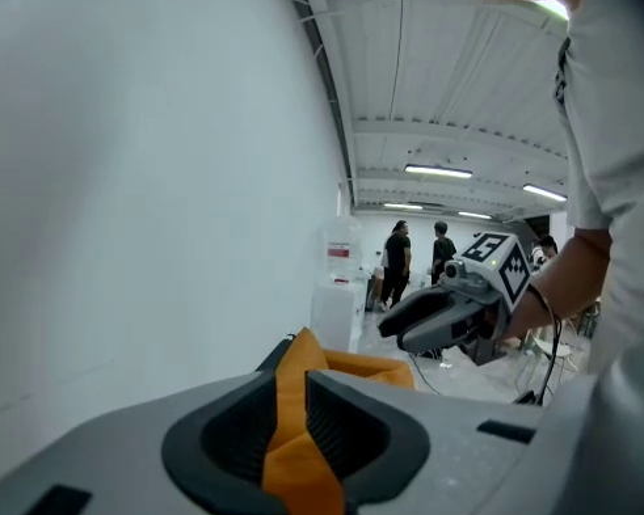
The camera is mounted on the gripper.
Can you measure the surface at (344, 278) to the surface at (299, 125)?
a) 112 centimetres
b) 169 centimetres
a

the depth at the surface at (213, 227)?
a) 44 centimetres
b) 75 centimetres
a

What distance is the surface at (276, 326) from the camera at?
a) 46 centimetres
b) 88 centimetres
b

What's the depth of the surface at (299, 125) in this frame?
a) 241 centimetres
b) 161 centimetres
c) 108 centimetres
c

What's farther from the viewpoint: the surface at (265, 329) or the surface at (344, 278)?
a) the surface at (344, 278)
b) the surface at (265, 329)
a

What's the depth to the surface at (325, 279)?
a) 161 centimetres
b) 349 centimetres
a

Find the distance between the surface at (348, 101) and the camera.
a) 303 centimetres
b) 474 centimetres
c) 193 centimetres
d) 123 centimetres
c

